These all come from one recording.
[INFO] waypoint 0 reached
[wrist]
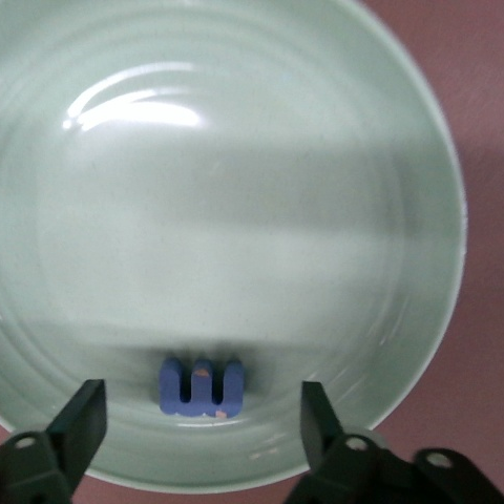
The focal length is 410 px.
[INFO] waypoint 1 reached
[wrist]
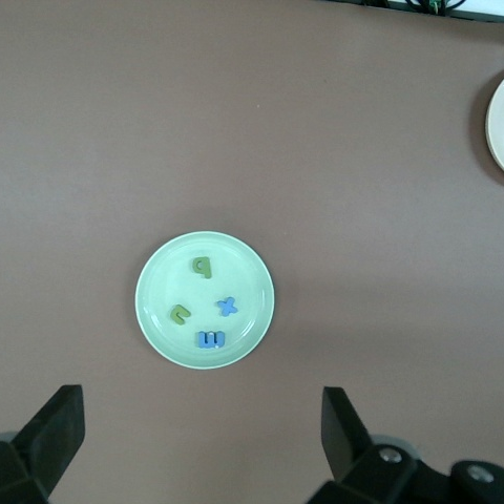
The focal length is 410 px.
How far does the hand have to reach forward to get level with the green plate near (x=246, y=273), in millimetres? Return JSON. {"value_mm": 447}
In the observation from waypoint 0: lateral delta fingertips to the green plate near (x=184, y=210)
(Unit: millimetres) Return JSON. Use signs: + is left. {"left_mm": 7}
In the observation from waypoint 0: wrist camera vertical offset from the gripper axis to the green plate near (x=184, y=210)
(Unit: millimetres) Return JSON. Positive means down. {"down_mm": -80}
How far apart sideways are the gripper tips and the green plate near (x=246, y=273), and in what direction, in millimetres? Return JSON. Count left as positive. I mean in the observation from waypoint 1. {"left_mm": -37}
